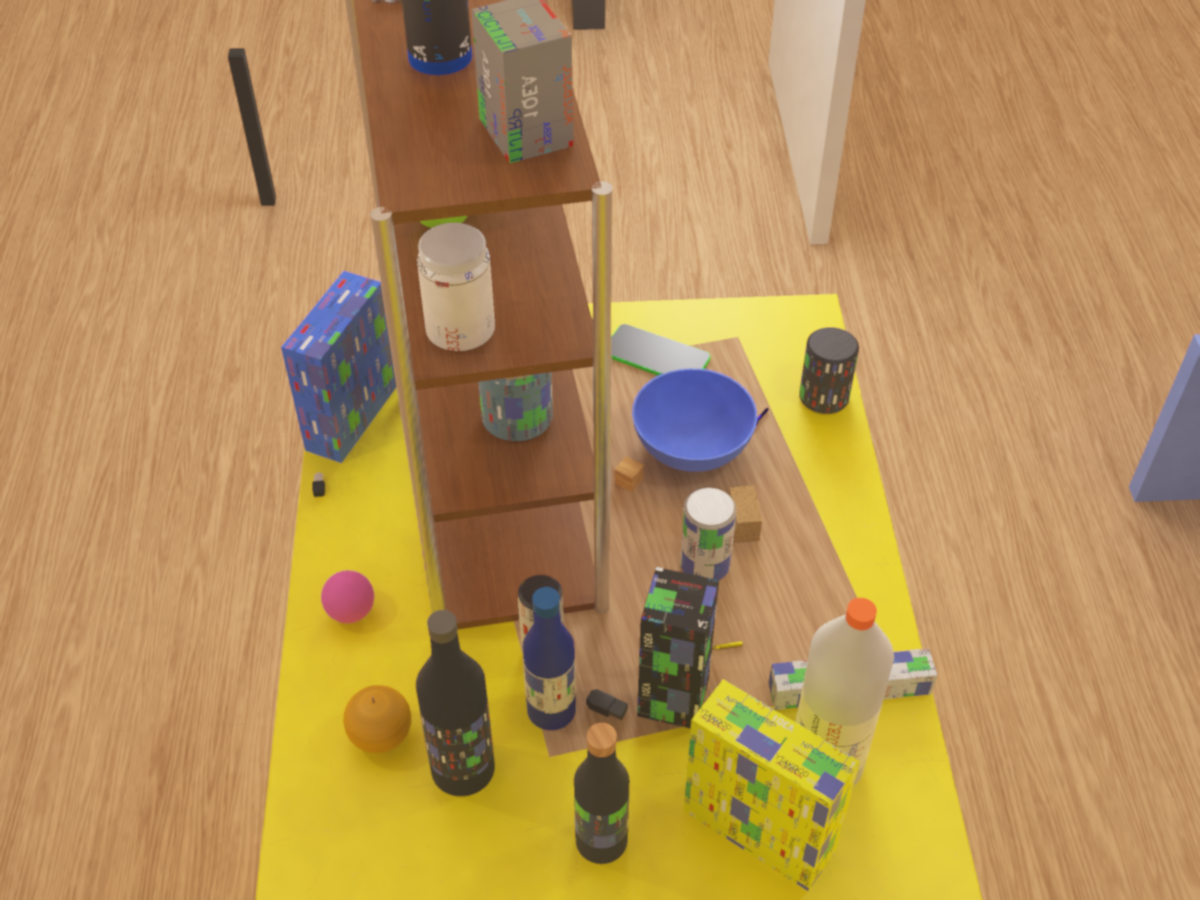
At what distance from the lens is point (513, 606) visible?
1.83 m

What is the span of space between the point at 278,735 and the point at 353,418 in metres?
0.48

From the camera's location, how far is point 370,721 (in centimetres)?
166.0

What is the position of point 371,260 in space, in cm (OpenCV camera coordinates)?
(-50.8, -42.2, 320.1)

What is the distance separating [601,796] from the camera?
4.944 ft

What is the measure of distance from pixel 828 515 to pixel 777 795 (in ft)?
1.77

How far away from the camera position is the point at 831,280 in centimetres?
315.7

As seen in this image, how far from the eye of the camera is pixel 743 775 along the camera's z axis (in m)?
1.51

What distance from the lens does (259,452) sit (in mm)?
2826

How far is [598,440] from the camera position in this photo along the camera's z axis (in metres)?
1.59

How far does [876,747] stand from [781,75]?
7.232ft

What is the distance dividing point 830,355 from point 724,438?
0.615 ft

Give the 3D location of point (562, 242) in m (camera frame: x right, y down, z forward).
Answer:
(-0.042, -0.234, 1.625)

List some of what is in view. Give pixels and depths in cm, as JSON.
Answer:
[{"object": "box", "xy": [676, 646], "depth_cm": 160.8}]

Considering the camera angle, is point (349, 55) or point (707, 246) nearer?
point (707, 246)

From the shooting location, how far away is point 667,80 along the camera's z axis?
3.66 metres

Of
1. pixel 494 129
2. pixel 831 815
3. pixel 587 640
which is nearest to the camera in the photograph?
pixel 494 129

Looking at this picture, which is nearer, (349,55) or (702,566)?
(702,566)
